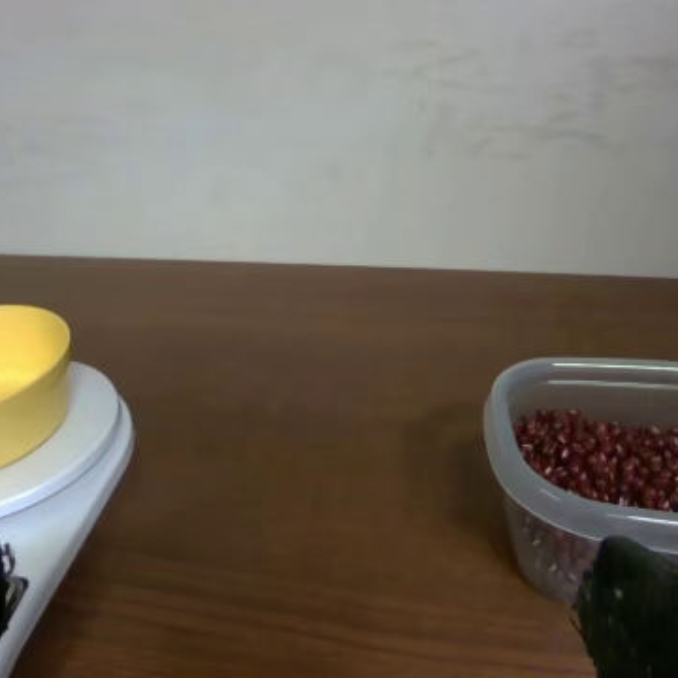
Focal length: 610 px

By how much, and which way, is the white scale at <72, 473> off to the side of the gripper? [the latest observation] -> 4.7 in left
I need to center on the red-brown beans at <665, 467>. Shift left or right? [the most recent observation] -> right
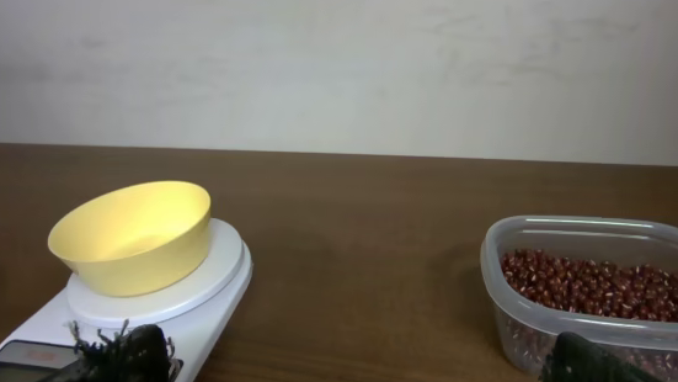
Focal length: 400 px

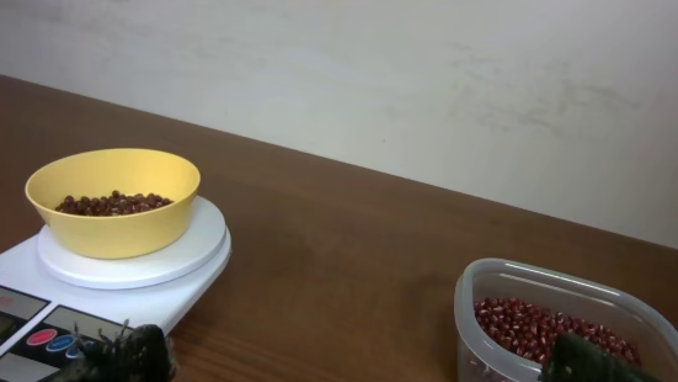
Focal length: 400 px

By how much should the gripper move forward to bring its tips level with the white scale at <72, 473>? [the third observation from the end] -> 7.3 in
